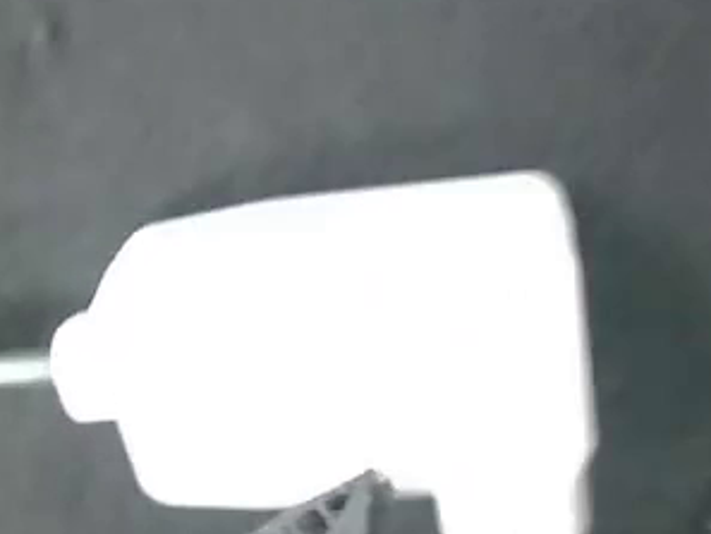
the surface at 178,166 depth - 4.9 inches
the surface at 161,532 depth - 5.5 inches
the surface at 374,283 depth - 4.5 inches
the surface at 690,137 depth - 4.7 inches
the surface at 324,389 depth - 4.7 inches
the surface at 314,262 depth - 4.6 inches
